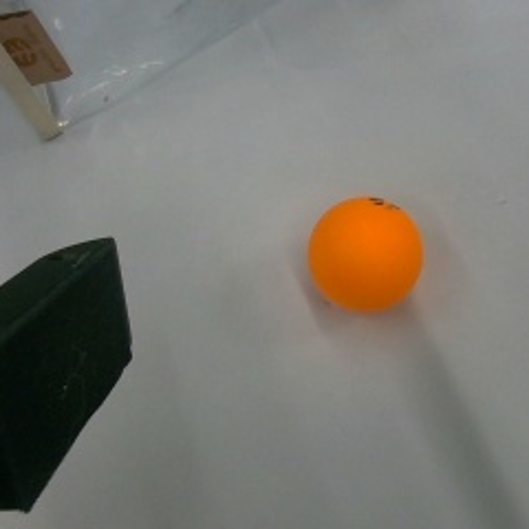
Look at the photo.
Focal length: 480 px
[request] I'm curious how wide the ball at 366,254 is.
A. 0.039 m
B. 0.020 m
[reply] A.
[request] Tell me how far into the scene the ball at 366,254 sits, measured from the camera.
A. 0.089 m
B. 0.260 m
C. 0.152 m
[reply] C.
